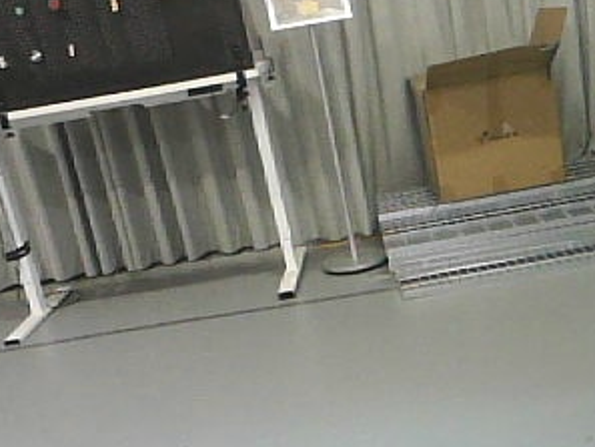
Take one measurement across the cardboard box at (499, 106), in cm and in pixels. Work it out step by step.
True size ≈ 53.2 cm
Opposite edges: (490, 53), (515, 189)
Apparent size = √((515 - 490)² + (189 - 53)²) = 138 px
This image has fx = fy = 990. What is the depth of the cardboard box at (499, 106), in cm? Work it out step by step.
Depth = focal length × true size / apparent size = 990 × 53.2 / 138 = 381.7 cm
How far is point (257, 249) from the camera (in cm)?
435.5
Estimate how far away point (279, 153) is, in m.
4.270
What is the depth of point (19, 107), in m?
3.520
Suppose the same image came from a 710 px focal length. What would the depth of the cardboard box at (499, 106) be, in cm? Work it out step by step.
Depth = focal length × true size / apparent size = 710 × 53.2 / 138 = 273.7 cm
